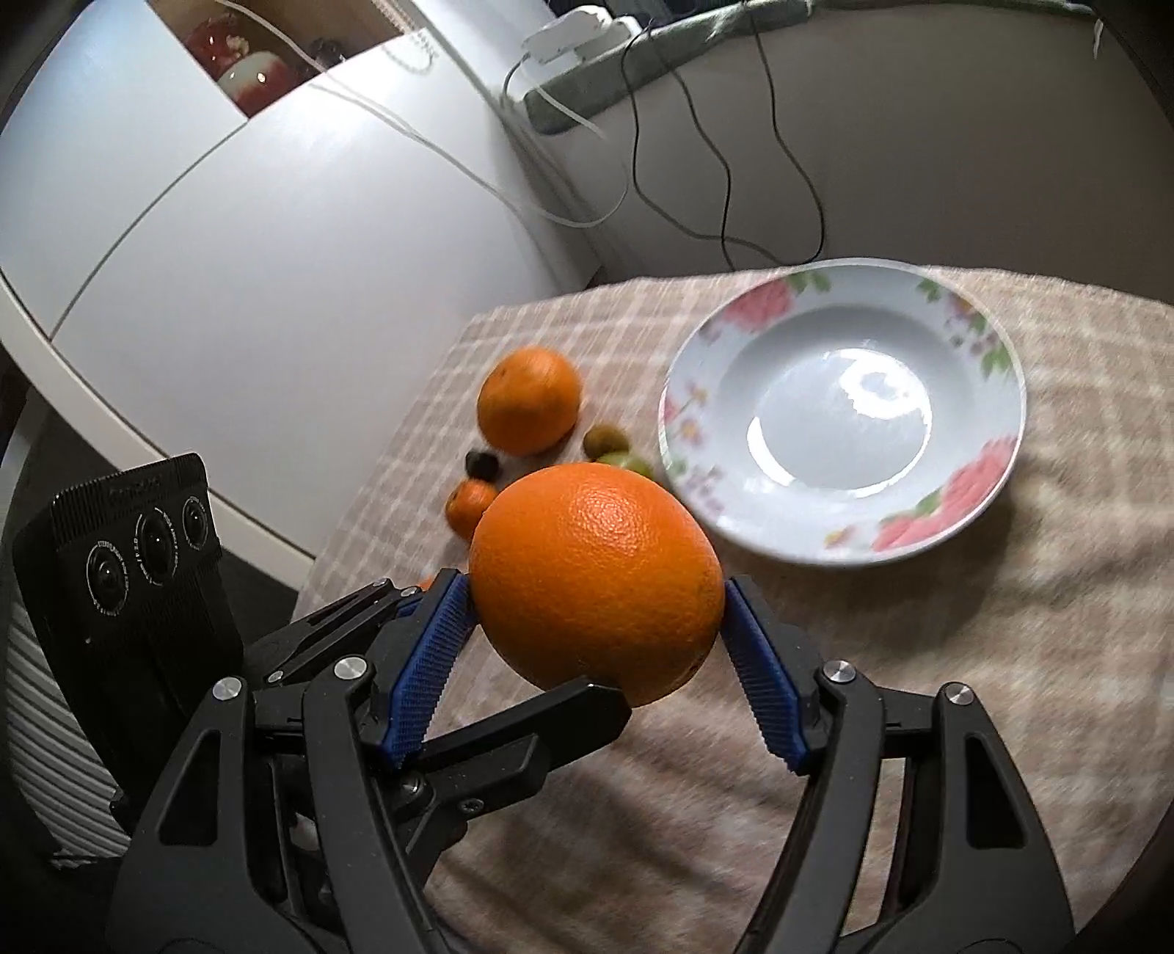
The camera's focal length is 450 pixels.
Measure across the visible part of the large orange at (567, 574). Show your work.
Actual size ~ 6.3 cm
Edge pixels: (470, 557), (723, 603)
Size in pixels = sqrt((723 - 470)**2 + (603 - 557)**2) = 257 px
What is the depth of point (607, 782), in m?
0.154
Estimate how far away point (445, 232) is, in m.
0.505
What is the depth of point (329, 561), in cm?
38.5
